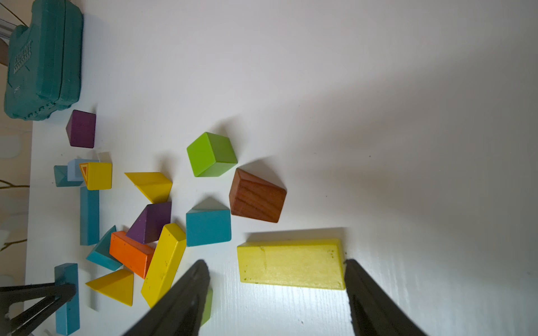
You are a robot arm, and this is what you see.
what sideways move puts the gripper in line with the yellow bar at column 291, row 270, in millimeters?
14 millimeters to the right
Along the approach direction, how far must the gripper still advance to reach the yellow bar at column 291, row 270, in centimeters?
roughly 3.4 centimeters
